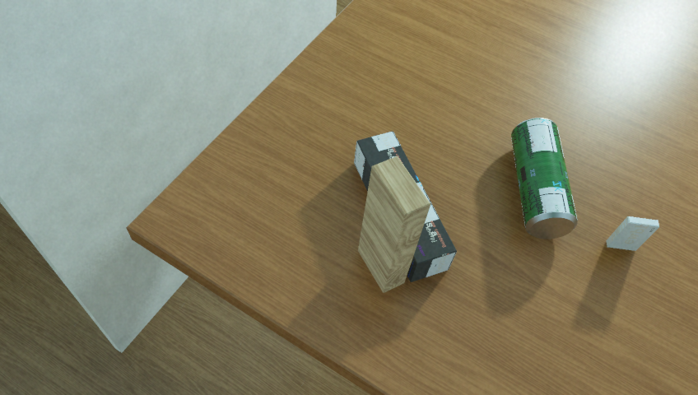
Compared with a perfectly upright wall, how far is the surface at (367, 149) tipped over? approx. 89°
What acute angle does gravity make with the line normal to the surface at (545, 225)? approx. 90°
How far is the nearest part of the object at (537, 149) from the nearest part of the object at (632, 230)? approx. 1.7 inches
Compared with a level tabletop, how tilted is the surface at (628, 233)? approx. 90°
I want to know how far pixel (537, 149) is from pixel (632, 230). approx. 5.1 inches
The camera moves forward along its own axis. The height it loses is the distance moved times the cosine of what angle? approx. 33°
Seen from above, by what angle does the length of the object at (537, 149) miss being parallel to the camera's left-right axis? approx. 88°
